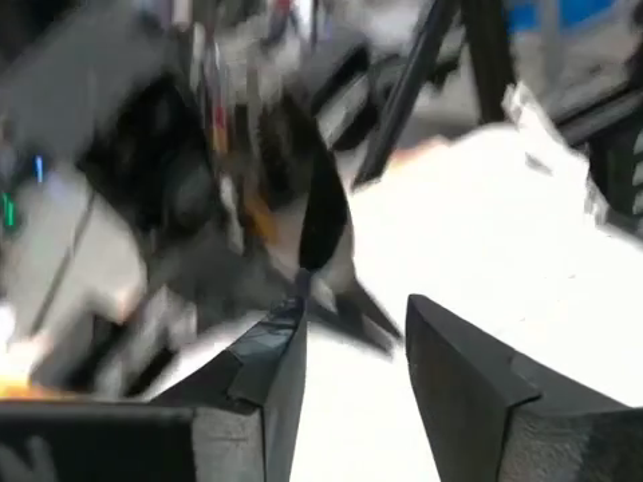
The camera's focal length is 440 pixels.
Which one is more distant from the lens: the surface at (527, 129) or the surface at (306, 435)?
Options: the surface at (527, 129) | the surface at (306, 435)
the surface at (527, 129)
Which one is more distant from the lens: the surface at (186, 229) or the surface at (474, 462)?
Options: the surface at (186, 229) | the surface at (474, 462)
the surface at (186, 229)
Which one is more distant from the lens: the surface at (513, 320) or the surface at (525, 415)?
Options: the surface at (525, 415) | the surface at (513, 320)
the surface at (513, 320)
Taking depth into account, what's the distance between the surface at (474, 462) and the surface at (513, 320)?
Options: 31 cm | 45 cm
31 cm
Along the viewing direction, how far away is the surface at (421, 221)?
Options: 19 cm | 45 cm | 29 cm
45 cm
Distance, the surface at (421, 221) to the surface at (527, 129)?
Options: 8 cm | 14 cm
14 cm
